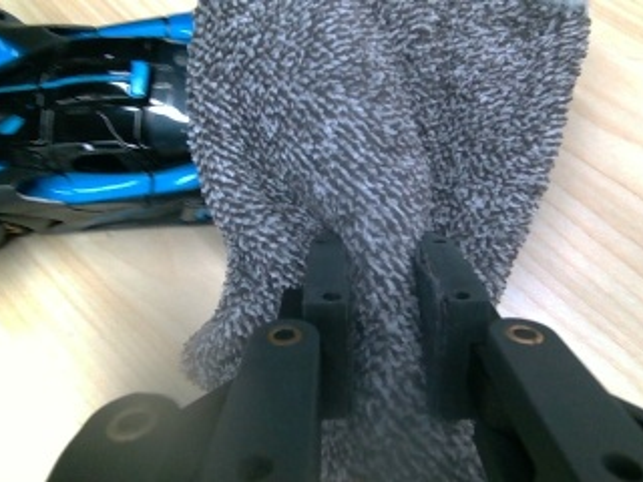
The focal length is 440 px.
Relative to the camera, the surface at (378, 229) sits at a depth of 9.4 centimeters.
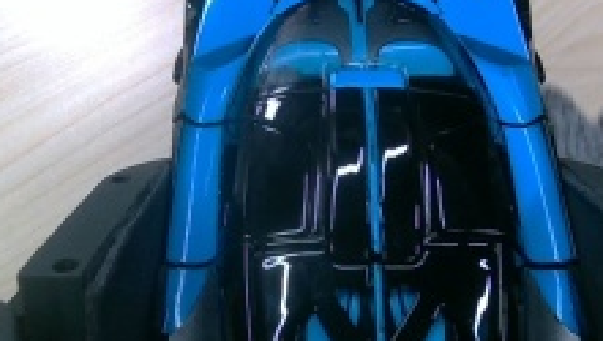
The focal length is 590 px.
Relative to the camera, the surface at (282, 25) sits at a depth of 9.8 centimeters.
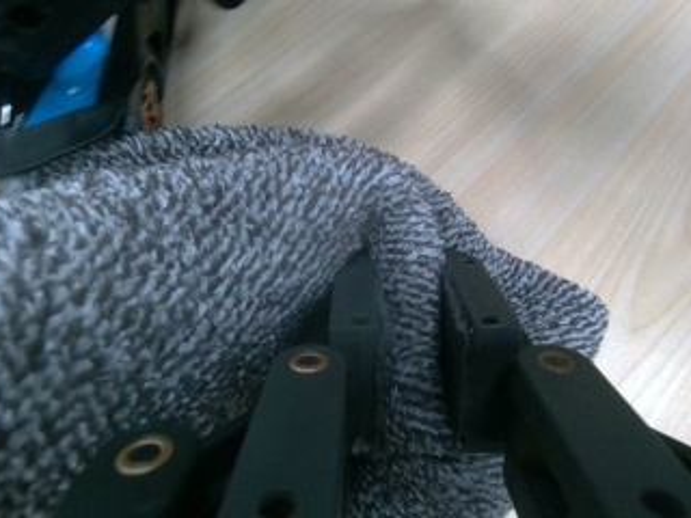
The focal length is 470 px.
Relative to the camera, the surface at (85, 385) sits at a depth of 7.0 centimeters.
